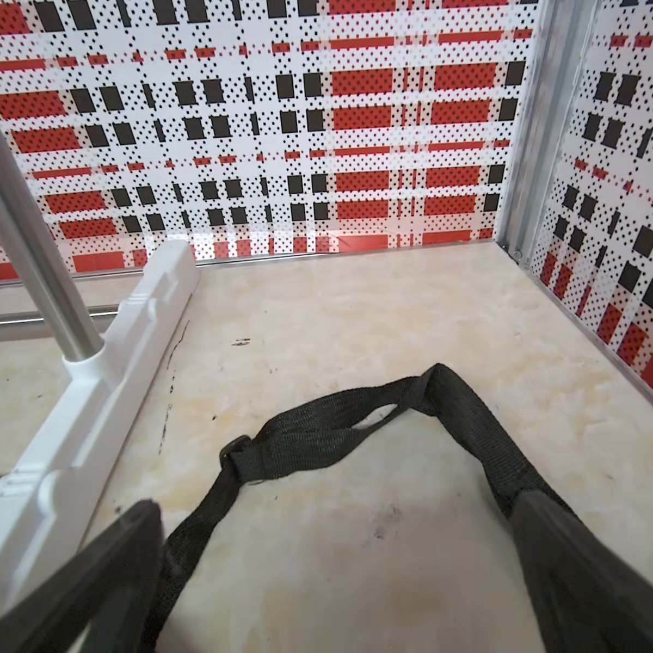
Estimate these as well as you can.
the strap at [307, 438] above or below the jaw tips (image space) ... above
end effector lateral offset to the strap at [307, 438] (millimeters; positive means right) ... -18
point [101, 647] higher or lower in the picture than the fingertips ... lower
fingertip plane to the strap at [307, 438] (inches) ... 4.4
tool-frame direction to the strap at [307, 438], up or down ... down
